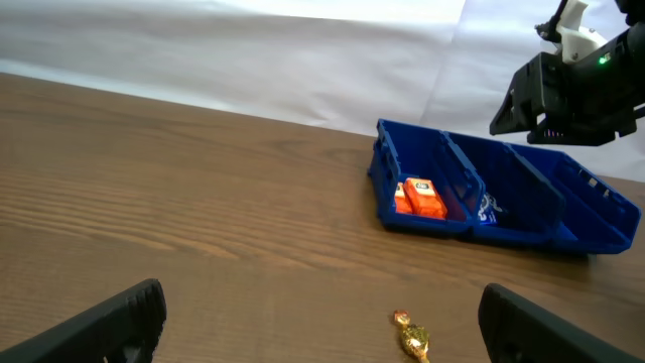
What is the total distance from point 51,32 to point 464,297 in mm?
698

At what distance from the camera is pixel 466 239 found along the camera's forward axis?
0.40 metres

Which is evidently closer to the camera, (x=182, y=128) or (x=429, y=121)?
(x=182, y=128)

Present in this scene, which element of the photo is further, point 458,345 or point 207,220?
point 207,220

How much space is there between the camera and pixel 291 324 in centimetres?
26.4

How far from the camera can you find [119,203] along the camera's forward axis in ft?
1.13

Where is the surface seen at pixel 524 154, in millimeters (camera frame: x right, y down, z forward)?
(316, -42, 490)

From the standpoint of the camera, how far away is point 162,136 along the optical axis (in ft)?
1.55

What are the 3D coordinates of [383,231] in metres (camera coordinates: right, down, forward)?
(0.080, 0.058, 0.384)

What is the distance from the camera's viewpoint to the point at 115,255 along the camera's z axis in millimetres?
287

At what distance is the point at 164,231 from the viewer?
0.32 m

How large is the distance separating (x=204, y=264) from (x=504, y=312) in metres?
0.27

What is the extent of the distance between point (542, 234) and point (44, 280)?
49.1cm

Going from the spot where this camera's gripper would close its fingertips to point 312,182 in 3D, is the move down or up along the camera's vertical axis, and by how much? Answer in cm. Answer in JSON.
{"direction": "up", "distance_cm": 3.6}

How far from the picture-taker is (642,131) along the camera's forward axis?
597mm

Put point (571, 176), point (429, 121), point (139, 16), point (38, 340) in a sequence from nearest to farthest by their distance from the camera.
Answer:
point (38, 340) < point (571, 176) < point (139, 16) < point (429, 121)

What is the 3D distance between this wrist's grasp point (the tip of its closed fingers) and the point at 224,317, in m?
0.19

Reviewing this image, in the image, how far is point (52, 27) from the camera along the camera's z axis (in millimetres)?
514

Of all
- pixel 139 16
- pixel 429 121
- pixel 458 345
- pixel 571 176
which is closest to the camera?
pixel 458 345

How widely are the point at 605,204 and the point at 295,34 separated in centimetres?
48.1

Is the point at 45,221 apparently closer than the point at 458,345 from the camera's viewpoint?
No

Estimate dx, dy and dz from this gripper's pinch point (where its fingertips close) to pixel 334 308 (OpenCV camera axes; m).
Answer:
(0.016, 0.073, 0.187)

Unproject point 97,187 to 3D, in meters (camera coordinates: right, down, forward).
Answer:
(-0.241, 0.005, 0.358)

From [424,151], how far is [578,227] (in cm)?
22.3

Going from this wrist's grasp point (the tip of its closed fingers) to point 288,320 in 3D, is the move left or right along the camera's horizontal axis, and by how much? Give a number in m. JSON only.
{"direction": "left", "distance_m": 0.022}

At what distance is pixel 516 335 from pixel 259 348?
0.686 ft

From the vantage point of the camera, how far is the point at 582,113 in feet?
0.95
